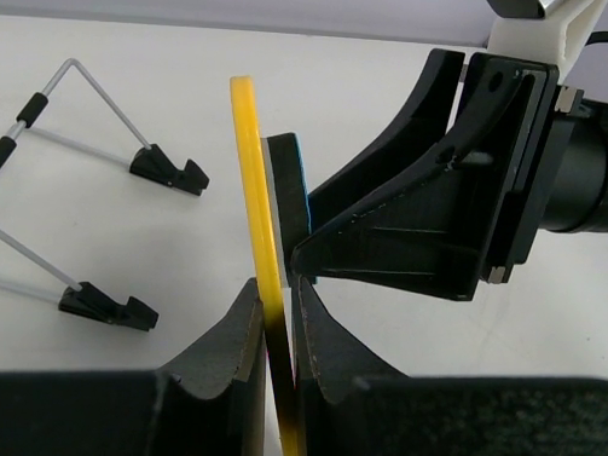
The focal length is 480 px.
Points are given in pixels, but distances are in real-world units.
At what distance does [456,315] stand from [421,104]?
0.344m

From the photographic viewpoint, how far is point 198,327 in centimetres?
39.6

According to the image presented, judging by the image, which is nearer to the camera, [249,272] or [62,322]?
[62,322]

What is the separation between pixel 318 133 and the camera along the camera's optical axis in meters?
0.584

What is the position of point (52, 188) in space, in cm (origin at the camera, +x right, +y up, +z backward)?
(-22.1, 3.5, -40.7)

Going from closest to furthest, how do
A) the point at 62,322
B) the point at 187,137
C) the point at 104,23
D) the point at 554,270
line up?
the point at 62,322 → the point at 187,137 → the point at 104,23 → the point at 554,270

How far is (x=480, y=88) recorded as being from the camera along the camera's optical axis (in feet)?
0.637

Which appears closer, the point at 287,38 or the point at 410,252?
the point at 410,252

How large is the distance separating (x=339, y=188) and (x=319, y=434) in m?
0.197

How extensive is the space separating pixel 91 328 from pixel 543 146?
0.330 meters

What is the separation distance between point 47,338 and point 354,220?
270 millimetres

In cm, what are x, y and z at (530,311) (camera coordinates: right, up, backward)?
(26.7, -9.9, -56.8)

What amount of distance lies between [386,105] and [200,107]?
0.276 meters

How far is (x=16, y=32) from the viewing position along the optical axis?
478 mm

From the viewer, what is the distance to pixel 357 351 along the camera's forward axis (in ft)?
0.289

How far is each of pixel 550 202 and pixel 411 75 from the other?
579 millimetres

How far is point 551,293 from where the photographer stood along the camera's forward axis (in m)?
0.602

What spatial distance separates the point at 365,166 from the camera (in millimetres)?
239

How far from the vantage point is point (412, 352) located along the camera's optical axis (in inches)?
18.52

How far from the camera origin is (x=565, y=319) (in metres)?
0.587

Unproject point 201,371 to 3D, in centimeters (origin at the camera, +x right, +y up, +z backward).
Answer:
(-1.7, -2.3, -7.6)

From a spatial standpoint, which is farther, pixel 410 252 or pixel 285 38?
pixel 285 38

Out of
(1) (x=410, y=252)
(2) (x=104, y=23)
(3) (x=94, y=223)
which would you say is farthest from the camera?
(2) (x=104, y=23)
